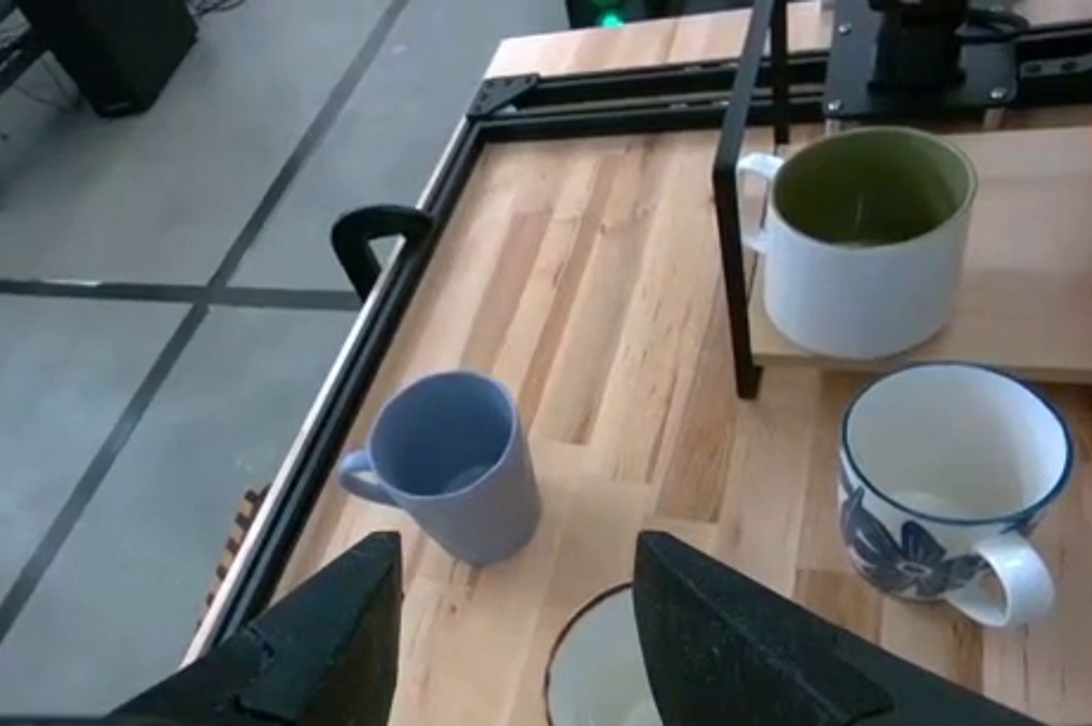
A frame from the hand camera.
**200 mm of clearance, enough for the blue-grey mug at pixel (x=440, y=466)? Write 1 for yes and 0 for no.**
1

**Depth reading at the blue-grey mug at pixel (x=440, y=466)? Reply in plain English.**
Roughly 478 mm from the viewpoint.

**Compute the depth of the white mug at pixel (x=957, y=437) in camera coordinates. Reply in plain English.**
About 356 mm from the camera.

